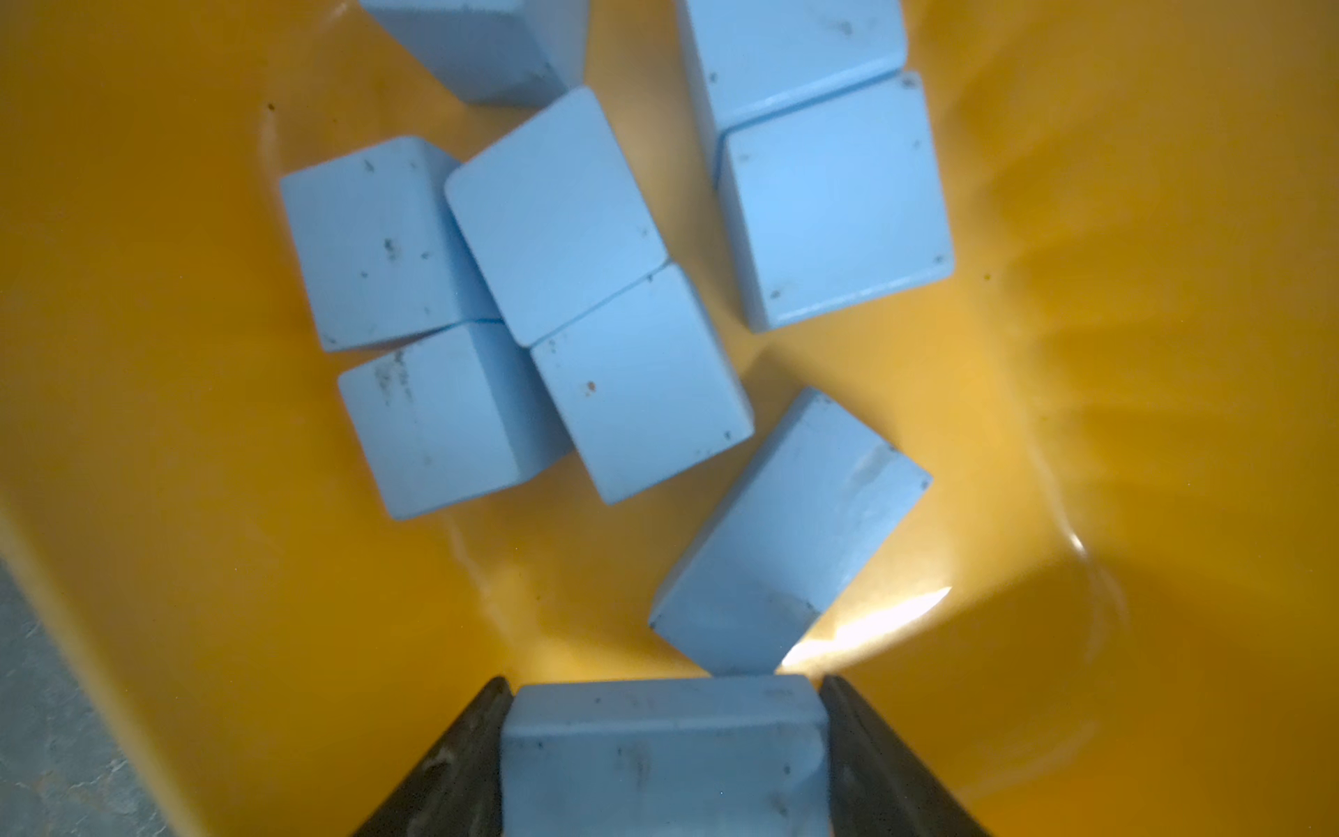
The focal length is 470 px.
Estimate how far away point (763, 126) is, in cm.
7.4
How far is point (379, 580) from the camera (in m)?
0.112
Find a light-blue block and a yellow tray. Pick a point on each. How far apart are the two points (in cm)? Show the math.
Light-blue block: pixel (657, 757), depth ≈ 8.1 cm
Yellow tray: pixel (1085, 629), depth ≈ 10.7 cm
Difference in the image plane ≈ 9.8 cm
Depth difference = 10.7 - 8.1 = 2.6 cm
Total distance = sqrt(difference in the image plane^2 + depth difference^2) = sqrt(9.8^2 + 2.6^2) = 10.1 cm
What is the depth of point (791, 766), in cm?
8.0
